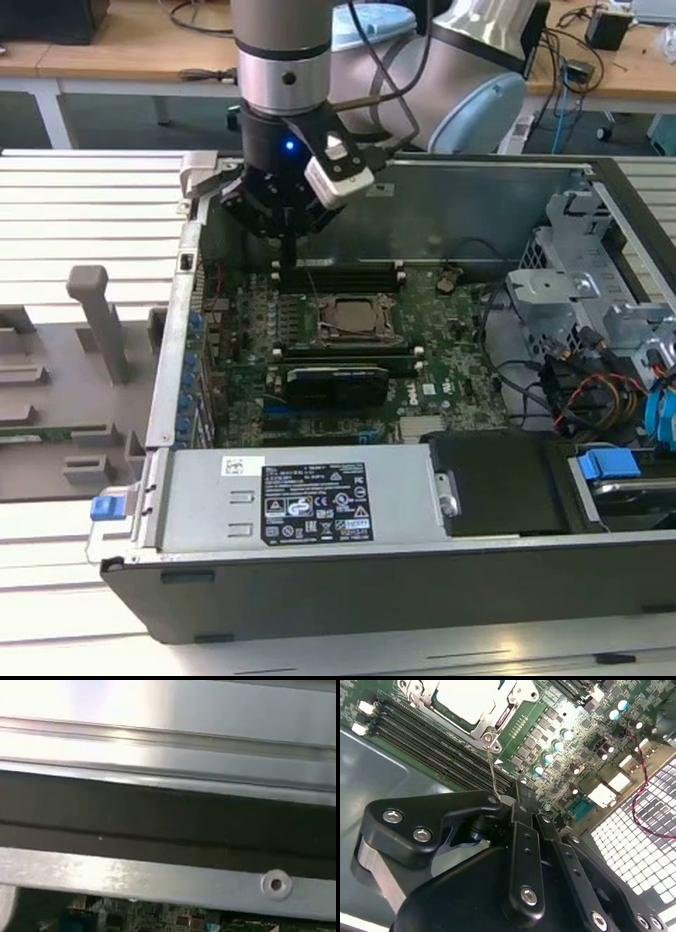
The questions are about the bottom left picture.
How far does point column 132, row 702 lie from the point of view of this shot? -> Point column 132, row 702 lies at roughly 24.3 centimetres from the camera.
How far apart, point to point, are the case wall at column 204, row 875 and point column 224, row 696? -> The segment joining the case wall at column 204, row 875 and point column 224, row 696 has a length of 18.8 centimetres.
Is the camera more than 5 centimetres away from point column 47, row 853? (yes/no) -> yes
As seen in the photo, which lies farther from the camera: point column 22, row 842 or point column 59, row 690? -> Between point column 22, row 842 and point column 59, row 690, the more distant from the lens is point column 59, row 690.
Next: point column 239, row 845 or point column 224, row 696, which is closer to the camera? -> The nearer to the camera, of point column 239, row 845 and point column 224, row 696, is point column 239, row 845.
